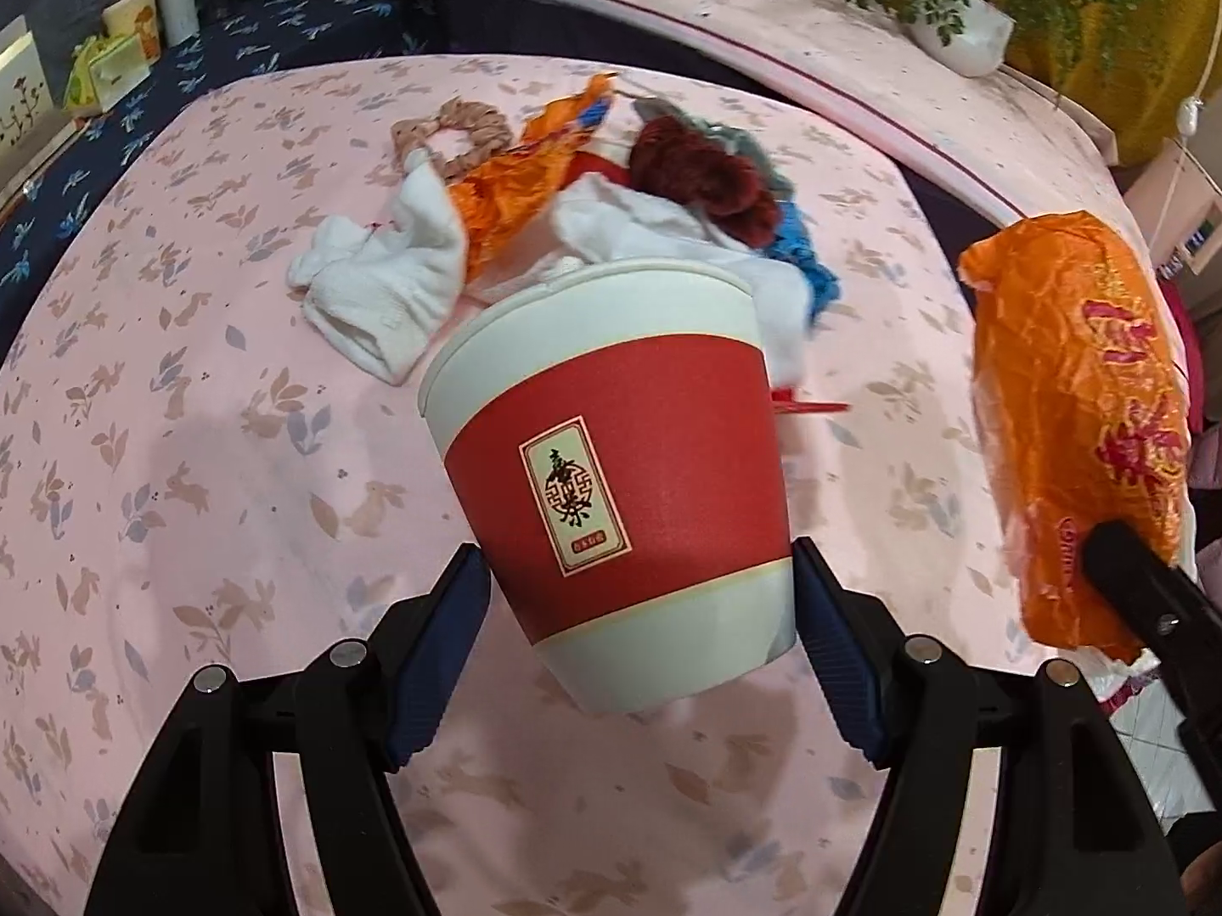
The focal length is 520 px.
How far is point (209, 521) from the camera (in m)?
0.156
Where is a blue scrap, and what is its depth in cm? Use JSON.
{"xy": [801, 249], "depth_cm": 25.6}
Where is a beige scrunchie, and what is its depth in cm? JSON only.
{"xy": [461, 130], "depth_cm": 28.5}
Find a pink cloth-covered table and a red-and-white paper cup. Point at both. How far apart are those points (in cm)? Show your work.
Pink cloth-covered table: at (206, 503), depth ≈ 15.9 cm
Red-and-white paper cup: at (622, 478), depth ≈ 9.5 cm
Offset in the image plane ≈ 17.4 cm
Depth offset = 15.9 - 9.5 = 6.4 cm
Distance = √(offset in the image plane² + depth offset²) = √(17.4² + 6.4²) = 18.5 cm
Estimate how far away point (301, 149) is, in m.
0.267
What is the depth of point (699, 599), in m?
0.090
